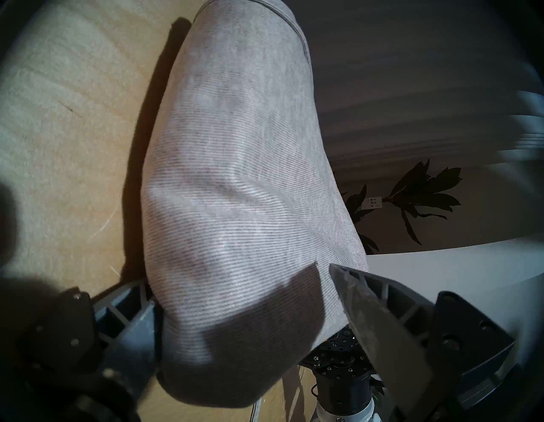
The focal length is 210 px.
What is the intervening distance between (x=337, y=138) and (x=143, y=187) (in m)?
1.192

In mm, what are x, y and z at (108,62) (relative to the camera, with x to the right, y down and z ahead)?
(-75, -70, 78)

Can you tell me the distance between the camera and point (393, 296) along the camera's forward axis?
74 mm

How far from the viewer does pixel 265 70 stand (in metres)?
0.106

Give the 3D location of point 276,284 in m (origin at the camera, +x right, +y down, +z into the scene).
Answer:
(0.004, 0.033, 0.090)

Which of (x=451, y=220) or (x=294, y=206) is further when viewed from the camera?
(x=451, y=220)

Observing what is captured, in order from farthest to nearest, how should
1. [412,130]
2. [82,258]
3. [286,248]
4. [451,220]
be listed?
[451,220]
[412,130]
[286,248]
[82,258]

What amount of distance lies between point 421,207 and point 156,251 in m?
1.516

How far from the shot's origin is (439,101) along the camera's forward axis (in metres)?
0.822

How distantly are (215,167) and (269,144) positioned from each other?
0.113 ft

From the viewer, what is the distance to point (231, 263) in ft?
0.249

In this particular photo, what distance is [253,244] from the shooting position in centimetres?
8.4

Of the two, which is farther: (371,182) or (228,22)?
(371,182)

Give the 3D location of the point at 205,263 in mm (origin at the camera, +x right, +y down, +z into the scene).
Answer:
(-22, 19, 72)

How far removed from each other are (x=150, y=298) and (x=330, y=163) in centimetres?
138.7

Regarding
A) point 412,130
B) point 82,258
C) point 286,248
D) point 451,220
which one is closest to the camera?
point 82,258

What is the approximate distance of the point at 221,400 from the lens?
0.244ft

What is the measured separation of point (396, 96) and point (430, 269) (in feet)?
2.564

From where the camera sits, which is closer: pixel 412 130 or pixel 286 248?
pixel 286 248

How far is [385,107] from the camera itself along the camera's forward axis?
2.969 ft

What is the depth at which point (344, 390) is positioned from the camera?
0.668 ft

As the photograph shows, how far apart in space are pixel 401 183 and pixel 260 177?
4.544 feet

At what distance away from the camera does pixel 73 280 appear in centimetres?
6.3
